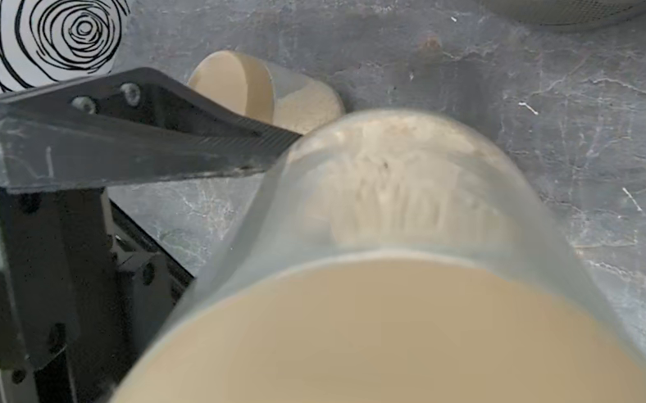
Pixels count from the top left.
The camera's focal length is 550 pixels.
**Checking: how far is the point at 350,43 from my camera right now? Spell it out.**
eighteen inches

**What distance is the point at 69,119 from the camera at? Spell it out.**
six inches

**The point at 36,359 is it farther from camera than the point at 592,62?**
no

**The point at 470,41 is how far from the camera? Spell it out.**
fifteen inches

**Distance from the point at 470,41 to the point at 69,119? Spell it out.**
twelve inches

